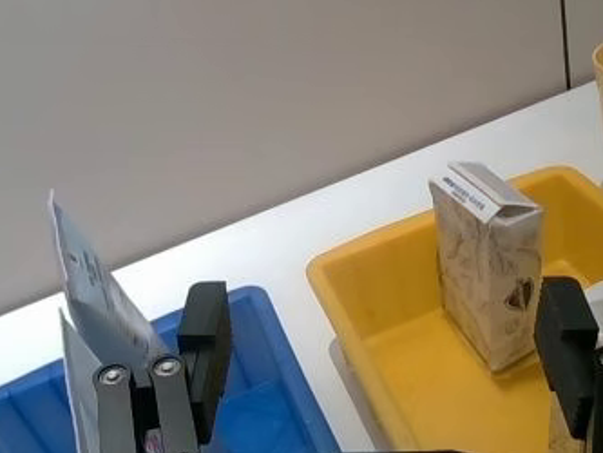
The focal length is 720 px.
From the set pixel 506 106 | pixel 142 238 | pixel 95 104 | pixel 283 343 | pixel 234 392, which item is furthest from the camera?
pixel 506 106

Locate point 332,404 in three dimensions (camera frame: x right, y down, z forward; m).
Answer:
(0.019, 0.106, 0.426)

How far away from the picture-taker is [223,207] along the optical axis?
614mm

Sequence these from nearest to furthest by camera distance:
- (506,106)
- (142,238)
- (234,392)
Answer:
(234,392) → (142,238) → (506,106)

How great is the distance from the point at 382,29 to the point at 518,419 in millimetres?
357

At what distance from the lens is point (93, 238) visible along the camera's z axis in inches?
22.77

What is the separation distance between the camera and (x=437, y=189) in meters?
0.374

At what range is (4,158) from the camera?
525 millimetres

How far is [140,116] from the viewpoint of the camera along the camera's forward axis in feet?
1.805

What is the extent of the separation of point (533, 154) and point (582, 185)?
0.227 metres

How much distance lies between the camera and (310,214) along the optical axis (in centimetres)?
61.5

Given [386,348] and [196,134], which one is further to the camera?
[196,134]

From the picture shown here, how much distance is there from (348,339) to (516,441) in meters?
0.099

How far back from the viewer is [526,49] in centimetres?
66.7

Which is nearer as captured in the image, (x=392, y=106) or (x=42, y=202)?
(x=42, y=202)

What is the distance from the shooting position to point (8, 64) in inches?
19.57

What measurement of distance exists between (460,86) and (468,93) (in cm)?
1.2

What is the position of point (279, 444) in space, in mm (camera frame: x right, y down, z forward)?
(-11, 118, 390)

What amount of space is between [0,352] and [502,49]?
49.9 centimetres

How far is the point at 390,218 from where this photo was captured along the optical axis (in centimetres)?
58.4

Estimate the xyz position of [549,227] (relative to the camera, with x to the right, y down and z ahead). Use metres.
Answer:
(0.149, 0.001, 0.418)

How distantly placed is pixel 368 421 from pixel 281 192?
0.268 meters
